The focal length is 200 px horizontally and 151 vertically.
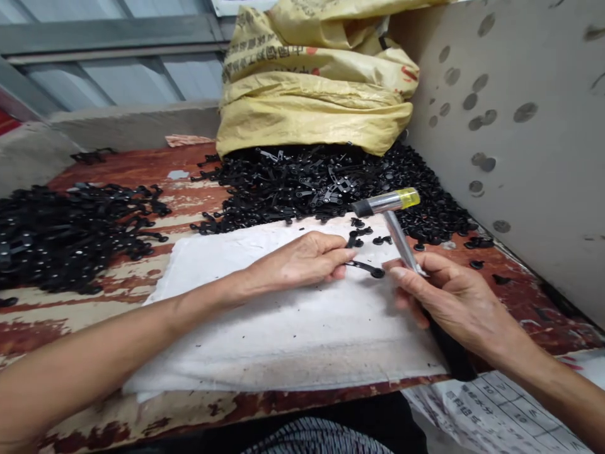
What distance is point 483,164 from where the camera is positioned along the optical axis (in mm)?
278

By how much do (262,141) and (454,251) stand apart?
0.429 metres

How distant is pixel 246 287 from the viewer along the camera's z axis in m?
0.158

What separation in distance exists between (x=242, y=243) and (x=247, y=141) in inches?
11.25

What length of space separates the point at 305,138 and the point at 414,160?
24.7cm

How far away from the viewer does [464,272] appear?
0.154 metres

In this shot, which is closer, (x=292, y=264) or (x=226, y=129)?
(x=292, y=264)

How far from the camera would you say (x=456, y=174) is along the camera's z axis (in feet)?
1.090

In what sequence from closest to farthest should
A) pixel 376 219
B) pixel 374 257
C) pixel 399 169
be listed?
pixel 374 257, pixel 376 219, pixel 399 169

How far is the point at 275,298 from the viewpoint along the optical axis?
249 millimetres

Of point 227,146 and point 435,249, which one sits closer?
point 435,249

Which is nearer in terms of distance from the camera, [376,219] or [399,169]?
[376,219]

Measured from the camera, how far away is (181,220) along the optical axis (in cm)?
41.0

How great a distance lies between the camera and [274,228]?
333 mm

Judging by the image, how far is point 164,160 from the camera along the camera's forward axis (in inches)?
24.15

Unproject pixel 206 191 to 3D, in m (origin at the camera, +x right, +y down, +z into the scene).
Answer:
(-0.219, -0.110, 0.480)

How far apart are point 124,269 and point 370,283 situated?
384mm

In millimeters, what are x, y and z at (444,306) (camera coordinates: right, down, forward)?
(112, 83, 144)

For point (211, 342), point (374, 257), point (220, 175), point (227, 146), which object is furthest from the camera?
point (220, 175)

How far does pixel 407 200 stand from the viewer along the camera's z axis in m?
0.178

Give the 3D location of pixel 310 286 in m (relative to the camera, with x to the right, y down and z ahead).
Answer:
(0.011, 0.103, 0.254)

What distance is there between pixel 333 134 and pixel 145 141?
0.638 m

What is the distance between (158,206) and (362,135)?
0.444 meters
